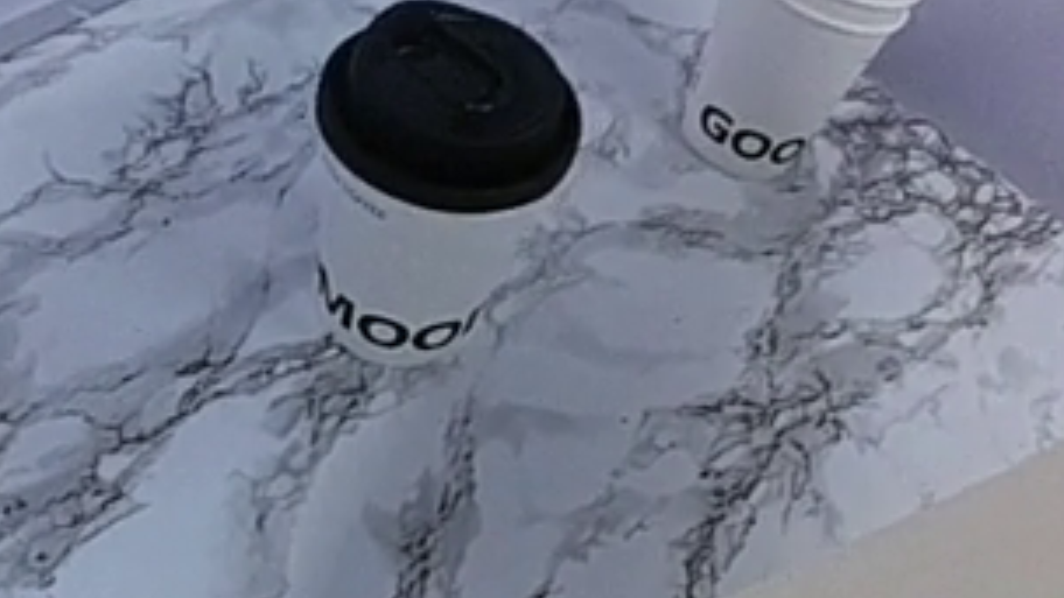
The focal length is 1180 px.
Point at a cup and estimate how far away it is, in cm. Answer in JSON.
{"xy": [442, 106], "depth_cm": 37.0}
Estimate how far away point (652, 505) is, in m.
0.448
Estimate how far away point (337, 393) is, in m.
0.438
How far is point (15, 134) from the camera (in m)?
0.465
